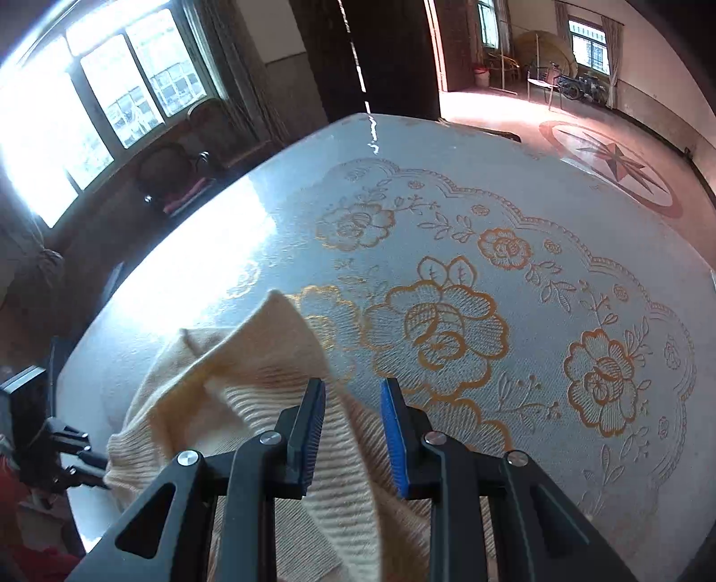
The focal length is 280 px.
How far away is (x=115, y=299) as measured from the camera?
0.826ft

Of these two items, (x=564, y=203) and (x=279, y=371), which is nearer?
(x=279, y=371)

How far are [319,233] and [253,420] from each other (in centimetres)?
15.6

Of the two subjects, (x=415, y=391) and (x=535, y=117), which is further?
(x=535, y=117)

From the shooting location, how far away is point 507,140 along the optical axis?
27.2 centimetres

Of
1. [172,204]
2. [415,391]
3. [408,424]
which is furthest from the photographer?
[172,204]

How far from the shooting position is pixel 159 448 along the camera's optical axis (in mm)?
135

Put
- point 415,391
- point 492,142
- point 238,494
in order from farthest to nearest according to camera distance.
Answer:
1. point 492,142
2. point 415,391
3. point 238,494

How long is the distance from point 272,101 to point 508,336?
2647mm

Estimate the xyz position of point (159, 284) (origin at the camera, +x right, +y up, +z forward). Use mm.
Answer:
(-202, 32, 237)

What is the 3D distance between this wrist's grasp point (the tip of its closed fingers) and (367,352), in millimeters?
33

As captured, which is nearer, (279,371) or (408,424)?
(408,424)

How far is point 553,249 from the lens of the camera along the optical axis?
0.565ft

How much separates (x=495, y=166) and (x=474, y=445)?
276 millimetres

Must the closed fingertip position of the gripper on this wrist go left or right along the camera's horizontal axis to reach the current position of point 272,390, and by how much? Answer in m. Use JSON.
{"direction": "left", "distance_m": 0.043}

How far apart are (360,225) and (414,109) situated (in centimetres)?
302.4

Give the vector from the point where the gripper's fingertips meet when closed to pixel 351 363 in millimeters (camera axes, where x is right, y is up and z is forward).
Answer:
(-1, 8, 27)

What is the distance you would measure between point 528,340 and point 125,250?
254.7 cm

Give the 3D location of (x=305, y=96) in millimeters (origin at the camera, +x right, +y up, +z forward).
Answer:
(-443, 2104, 2026)

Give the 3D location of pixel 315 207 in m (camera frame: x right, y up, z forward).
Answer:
(-0.034, 0.099, 0.241)

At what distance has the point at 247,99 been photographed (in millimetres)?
1603

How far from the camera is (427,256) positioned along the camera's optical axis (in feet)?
0.616

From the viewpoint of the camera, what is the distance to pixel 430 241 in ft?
0.637

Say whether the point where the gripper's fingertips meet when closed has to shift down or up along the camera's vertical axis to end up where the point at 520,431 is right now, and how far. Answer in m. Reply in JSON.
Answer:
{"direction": "down", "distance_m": 0.026}

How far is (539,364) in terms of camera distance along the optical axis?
5.24 inches

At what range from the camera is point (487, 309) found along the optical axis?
0.158 metres

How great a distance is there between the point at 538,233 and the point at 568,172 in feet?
0.518
